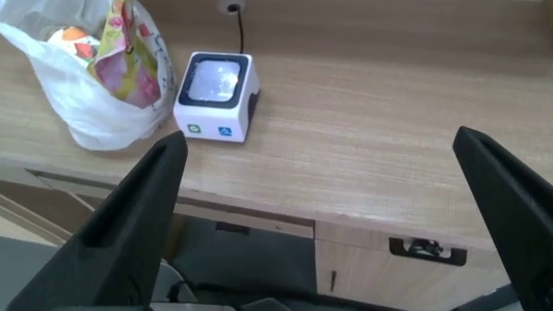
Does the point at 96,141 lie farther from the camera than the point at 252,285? no
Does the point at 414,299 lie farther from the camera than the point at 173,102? yes
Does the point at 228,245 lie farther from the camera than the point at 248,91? yes
